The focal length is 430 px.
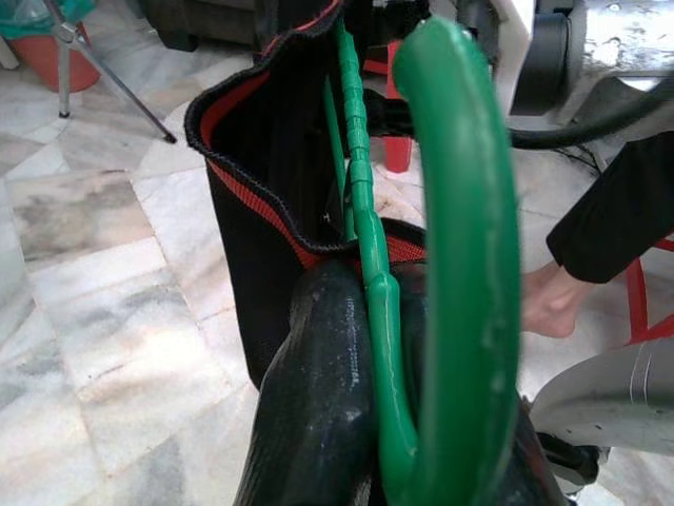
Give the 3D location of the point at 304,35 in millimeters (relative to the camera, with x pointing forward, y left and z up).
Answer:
(102, 8, 52)

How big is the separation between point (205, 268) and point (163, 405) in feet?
1.056

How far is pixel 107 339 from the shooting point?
0.913m

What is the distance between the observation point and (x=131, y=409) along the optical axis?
83.5cm

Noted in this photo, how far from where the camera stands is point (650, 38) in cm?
17.8

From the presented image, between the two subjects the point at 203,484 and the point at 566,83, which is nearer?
the point at 566,83

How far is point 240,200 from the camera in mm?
98

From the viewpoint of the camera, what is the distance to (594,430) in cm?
40.8

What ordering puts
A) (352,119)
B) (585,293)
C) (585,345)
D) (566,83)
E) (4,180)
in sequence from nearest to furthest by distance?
(352,119)
(566,83)
(585,293)
(585,345)
(4,180)

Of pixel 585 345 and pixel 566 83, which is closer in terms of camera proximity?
pixel 566 83

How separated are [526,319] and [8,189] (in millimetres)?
1316

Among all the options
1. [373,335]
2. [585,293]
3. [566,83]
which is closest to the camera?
[373,335]

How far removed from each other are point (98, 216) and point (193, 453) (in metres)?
0.658

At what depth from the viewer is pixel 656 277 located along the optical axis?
1039 millimetres

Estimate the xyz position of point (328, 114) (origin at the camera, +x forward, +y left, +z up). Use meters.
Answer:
(0.136, 0.003, 0.044)

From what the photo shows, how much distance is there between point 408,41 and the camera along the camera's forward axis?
0.198 feet

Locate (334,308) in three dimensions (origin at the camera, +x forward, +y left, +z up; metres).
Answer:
(0.065, 0.001, -0.009)

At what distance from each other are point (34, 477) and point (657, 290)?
1382mm

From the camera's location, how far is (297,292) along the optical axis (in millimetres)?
79

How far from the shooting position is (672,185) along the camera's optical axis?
575 mm

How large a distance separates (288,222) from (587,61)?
16.8 centimetres

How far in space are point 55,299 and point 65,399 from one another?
241 mm

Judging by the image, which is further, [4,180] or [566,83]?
[4,180]
